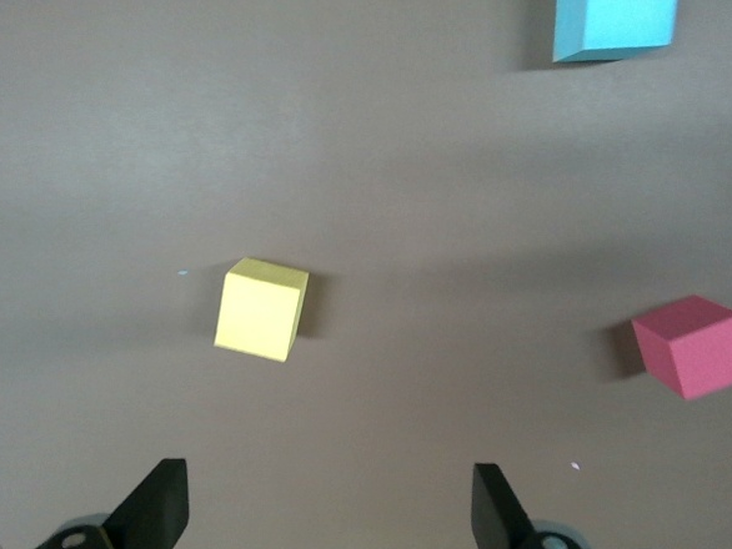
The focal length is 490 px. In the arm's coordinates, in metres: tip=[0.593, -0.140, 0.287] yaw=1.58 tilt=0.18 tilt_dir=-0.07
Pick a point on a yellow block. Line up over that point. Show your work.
Yellow block: pixel (264, 293)
Spot straight below the gripper: (353, 287)
Offset right in the image: about -0.069 m
Offset up in the image: about 0.011 m
Image right, in the arm's axes = (cos(yaw), sin(yaw)) = (cos(1.58), sin(1.58)) = (-0.009, 1.000)
Image up, in the arm's axes = (-sin(yaw), cos(yaw)) = (-1.000, -0.009)
Move = offset right * image right + offset up * image up = -0.069 * (-0.009, 1.000) + 0.011 * (-1.000, -0.009) = (-0.010, -0.069) m
Goal = tip + move = (0.593, -0.140) + (-0.010, -0.069) = (0.583, -0.209) m
Distance to move = sqrt((-0.010)^2 + (-0.069)^2) = 0.070 m
Lined up before moving (within 0.02 m)? 0.070 >= 0.02, so no
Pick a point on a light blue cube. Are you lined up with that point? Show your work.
Light blue cube: pixel (595, 30)
Spot straight below the gripper: (353, 287)
Offset right in the image: about 0.172 m
Offset up in the image: about 0.192 m
Image right, in the arm's axes = (cos(yaw), sin(yaw)) = (cos(1.58), sin(1.58)) = (-0.009, 1.000)
Image up, in the arm's axes = (-sin(yaw), cos(yaw)) = (-1.000, -0.009)
Move = offset right * image right + offset up * image up = 0.172 * (-0.009, 1.000) + 0.192 * (-1.000, -0.009) = (-0.194, 0.170) m
Goal = tip + move = (0.593, -0.140) + (-0.194, 0.170) = (0.399, 0.030) m
Distance to move = sqrt((-0.194)^2 + 0.170^2) = 0.258 m
Lined up (within 0.02 m)? 0.258 >= 0.02, so no
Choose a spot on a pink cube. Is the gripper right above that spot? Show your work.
Pink cube: pixel (695, 342)
Spot straight below the gripper: (353, 287)
Offset right in the image: about 0.281 m
Offset up in the image: about -0.038 m
Image right, in the arm's axes = (cos(yaw), sin(yaw)) = (cos(1.58), sin(1.58)) = (-0.009, 1.000)
Image up, in the arm's axes = (-sin(yaw), cos(yaw)) = (-1.000, -0.009)
Move = offset right * image right + offset up * image up = 0.281 * (-0.009, 1.000) + (-0.038) * (-1.000, -0.009) = (0.035, 0.281) m
Goal = tip + move = (0.593, -0.140) + (0.035, 0.281) = (0.628, 0.141) m
Distance to move = sqrt(0.035^2 + 0.281^2) = 0.283 m
Lined up (within 0.02 m)? 0.283 >= 0.02, so no
